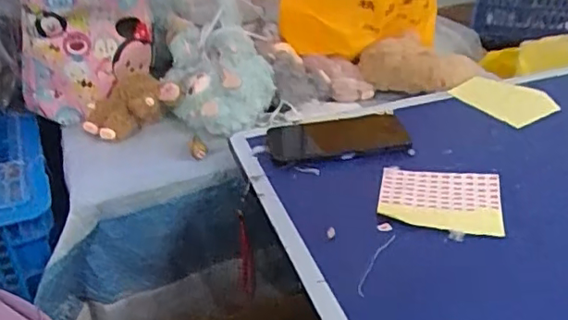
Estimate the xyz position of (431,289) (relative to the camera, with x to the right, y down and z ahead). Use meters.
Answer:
(0.135, 0.119, 0.537)

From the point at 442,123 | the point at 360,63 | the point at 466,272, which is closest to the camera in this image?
the point at 466,272

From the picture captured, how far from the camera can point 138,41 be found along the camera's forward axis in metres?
0.797

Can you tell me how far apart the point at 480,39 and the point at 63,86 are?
3.456ft

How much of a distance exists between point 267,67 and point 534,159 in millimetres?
362

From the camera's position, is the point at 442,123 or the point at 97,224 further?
the point at 442,123

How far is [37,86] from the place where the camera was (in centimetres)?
79.7

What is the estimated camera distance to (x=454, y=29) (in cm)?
144.1

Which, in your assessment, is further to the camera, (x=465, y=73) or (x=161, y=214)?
(x=465, y=73)

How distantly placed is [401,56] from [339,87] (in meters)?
0.097

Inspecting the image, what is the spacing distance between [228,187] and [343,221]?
18.3 centimetres

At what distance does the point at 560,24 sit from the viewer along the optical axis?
1.703 meters

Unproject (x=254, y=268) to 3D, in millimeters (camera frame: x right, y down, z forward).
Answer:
(-39, 147, 790)

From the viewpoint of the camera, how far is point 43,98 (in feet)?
2.647

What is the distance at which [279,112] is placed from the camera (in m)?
0.799

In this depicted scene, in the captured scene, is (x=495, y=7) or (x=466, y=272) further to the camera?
(x=495, y=7)

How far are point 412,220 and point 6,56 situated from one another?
589mm

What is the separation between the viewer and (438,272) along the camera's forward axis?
542 millimetres

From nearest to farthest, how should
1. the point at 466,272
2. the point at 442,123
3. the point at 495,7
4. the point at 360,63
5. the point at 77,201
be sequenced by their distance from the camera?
1. the point at 466,272
2. the point at 77,201
3. the point at 442,123
4. the point at 360,63
5. the point at 495,7

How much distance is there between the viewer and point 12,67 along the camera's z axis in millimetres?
806

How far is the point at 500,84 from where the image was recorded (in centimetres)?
80.9

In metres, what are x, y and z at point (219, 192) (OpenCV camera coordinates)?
(-0.078, 0.040, 0.713)

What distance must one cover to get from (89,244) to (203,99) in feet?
0.755
